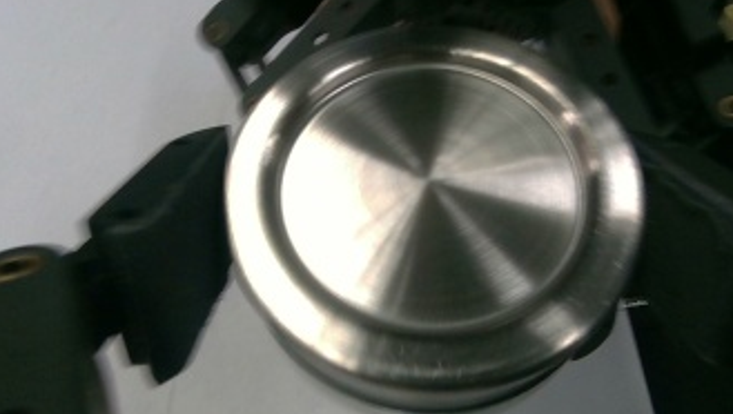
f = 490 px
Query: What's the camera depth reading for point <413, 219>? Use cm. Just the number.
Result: 8.0
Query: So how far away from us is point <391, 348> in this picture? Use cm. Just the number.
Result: 7.2
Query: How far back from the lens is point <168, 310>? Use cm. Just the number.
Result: 8.0
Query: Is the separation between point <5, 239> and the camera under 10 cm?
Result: no
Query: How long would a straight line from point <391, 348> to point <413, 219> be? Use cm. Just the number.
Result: 2.1
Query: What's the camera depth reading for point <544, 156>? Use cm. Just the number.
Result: 8.3
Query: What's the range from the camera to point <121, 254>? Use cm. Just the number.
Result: 7.3
